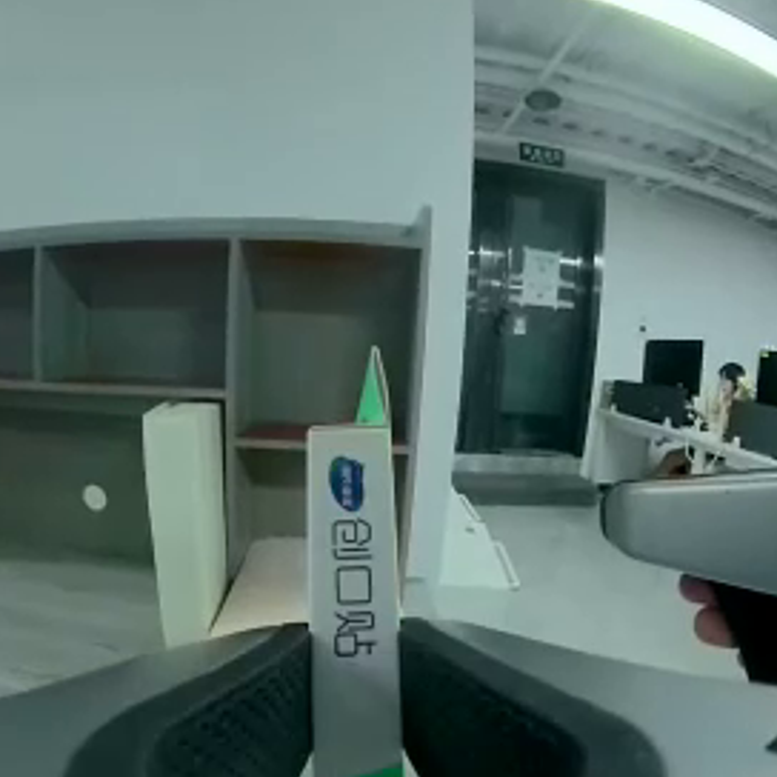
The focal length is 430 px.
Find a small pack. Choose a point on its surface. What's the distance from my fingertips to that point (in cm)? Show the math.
Where the fingertips would meet: pixel (369, 618), depth ≈ 11.0 cm
Small pack: pixel (352, 578), depth ≈ 10.9 cm
Ahead = object depth - fingertip depth = 10.9 - 11.0 = -0.1 cm
Right of the fingertips ≈ -0.5 cm
Down from the fingertips ≈ -1.2 cm
Total distance = √(ahead² + right² + down²) = √((-0.1)² + (-0.5)² + (-1.2)²) = 1.3 cm
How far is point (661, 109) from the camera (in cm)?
199.2
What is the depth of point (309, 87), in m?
0.59
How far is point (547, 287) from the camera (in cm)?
342.2
